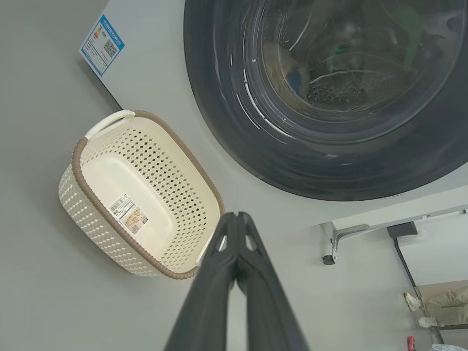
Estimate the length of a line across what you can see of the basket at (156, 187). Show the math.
True size ~ 24.9 cm
Edges: (96, 244), (192, 154)
Apparent size = sqrt((192 - 96)**2 + (244 - 154)**2) = 132 px
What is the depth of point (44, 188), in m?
0.44
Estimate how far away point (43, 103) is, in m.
0.49
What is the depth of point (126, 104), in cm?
57.9
